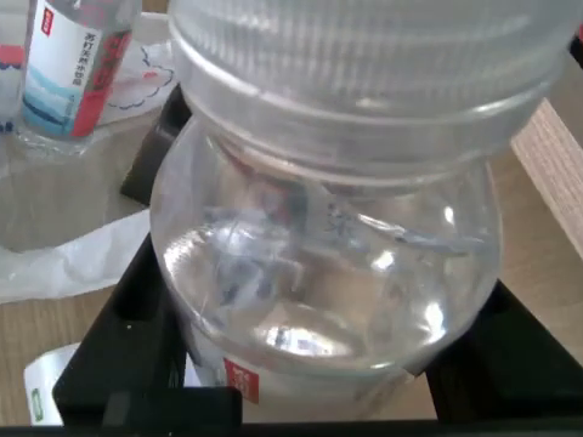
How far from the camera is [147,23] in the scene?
334 millimetres

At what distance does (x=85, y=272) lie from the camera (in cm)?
23.0

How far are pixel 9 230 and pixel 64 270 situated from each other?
84 millimetres

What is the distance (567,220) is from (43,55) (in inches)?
11.66

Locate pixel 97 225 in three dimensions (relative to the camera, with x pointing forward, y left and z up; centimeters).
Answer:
(30.9, 15.8, -0.5)

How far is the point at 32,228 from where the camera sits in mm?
277

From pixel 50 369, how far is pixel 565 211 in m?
0.282

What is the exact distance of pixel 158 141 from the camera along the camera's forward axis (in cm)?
27.9

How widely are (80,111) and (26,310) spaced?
13.7 centimetres

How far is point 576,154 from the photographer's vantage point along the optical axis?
0.196m

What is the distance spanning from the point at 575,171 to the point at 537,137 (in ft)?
0.076

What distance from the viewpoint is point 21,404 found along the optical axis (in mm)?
218

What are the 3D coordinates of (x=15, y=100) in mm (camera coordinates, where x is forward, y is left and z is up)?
(290, 218, 94)

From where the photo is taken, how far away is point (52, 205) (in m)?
0.292

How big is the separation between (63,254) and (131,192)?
116mm

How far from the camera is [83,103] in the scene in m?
0.254

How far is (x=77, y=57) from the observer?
0.729 feet

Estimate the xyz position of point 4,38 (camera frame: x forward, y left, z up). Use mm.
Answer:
(277, 217, 137)
